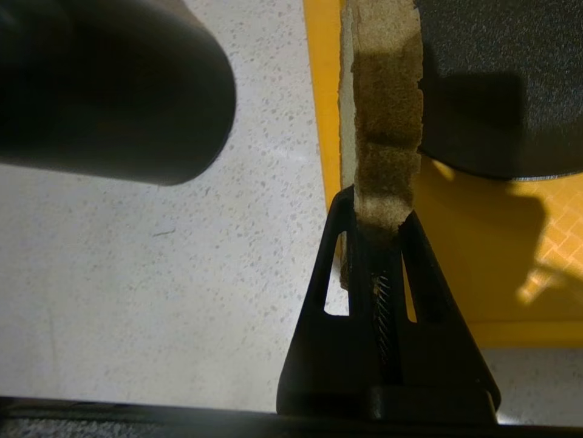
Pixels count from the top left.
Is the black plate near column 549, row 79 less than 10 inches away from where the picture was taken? yes
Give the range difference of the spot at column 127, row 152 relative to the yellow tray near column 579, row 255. 2.1 inches
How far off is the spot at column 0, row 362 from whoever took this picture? 16.1 inches
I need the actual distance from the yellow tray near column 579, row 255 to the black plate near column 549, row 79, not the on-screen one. 3.7 inches
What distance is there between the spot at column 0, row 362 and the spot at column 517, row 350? 18.4 inches
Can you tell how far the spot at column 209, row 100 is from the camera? 10.8 inches
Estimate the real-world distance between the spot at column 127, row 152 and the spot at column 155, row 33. 3.0 inches
